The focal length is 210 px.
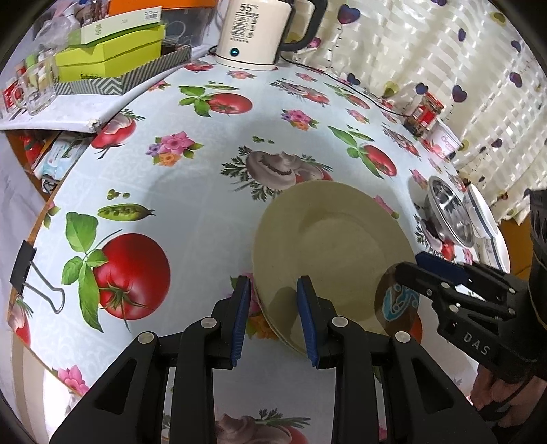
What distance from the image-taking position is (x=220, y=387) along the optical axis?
107 mm

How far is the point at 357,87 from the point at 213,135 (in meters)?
0.538

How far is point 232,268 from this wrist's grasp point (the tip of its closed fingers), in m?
0.036

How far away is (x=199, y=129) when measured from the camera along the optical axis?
21.3 cm

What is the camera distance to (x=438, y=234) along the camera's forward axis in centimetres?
23.7

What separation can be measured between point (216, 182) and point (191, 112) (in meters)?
0.127

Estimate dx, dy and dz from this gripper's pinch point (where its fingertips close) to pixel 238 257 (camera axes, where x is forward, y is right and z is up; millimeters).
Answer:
(26, -25, 14)

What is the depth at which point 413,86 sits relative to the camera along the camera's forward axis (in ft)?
1.335

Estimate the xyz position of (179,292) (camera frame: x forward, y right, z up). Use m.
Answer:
(0.132, -0.064, -0.044)

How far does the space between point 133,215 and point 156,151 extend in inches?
3.05

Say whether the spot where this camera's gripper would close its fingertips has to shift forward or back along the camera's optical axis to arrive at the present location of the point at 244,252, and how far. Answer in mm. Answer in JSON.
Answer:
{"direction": "forward", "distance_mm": 29}

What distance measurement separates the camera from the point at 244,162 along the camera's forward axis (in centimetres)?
20.4

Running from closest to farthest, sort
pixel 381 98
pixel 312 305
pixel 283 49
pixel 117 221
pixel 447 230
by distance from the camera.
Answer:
pixel 312 305
pixel 117 221
pixel 447 230
pixel 283 49
pixel 381 98

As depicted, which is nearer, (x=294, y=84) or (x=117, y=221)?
(x=117, y=221)

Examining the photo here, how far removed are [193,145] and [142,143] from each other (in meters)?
0.061

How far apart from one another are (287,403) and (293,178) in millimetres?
202

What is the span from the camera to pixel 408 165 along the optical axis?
0.320 metres

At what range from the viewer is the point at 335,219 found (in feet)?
0.543

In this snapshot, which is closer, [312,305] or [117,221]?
[312,305]

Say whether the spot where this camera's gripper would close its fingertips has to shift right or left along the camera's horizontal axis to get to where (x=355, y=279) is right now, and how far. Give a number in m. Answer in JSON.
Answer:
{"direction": "right", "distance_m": 0.065}

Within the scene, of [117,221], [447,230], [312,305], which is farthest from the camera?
[447,230]

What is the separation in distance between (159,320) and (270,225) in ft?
0.330

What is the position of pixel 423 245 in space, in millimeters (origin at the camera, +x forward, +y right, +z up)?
(224, 199, -20)

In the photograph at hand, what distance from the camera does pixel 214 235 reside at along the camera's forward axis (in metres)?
0.160

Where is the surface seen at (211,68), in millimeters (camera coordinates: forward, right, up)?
(315, -121, 322)

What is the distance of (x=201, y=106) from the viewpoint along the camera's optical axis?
238 millimetres
